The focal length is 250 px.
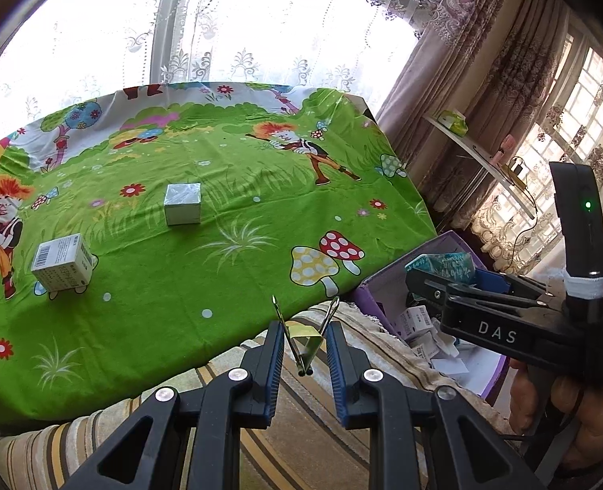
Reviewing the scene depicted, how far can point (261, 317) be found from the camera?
0.23 m

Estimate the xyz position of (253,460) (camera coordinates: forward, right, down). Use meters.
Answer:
(0.093, -0.027, 0.115)

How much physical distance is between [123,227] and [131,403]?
8.23 inches

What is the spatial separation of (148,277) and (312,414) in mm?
206

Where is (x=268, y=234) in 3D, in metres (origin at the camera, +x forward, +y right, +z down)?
(0.303, -0.040, -0.013)

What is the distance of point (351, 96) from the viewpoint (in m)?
0.51

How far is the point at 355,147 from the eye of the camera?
0.52m

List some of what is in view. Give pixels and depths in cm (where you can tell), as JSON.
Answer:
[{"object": "white barcode carton", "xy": [62, 260]}, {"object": "green cartoon cloth", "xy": [228, 242], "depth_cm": 27.7}, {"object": "yellow binder clip", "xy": [306, 338], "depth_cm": 11.2}, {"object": "silver cube box", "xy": [183, 203], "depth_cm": 25.4}]

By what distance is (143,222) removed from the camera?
26.1 cm

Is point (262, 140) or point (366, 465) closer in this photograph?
point (366, 465)

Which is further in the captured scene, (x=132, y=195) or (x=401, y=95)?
(x=401, y=95)

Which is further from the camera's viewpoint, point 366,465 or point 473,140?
point 473,140

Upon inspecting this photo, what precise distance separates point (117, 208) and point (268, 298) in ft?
0.79

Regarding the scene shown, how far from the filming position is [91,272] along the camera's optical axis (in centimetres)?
19.5

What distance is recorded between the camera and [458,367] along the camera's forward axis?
31.5 cm

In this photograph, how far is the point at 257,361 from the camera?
0.09 meters

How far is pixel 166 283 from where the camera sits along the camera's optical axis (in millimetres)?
223

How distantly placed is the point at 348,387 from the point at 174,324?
18.8cm
